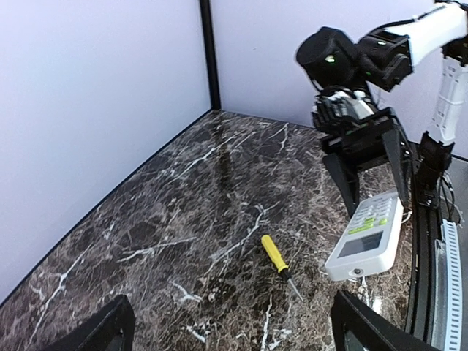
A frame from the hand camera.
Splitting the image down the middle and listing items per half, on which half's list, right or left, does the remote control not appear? Left.
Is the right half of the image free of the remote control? No.
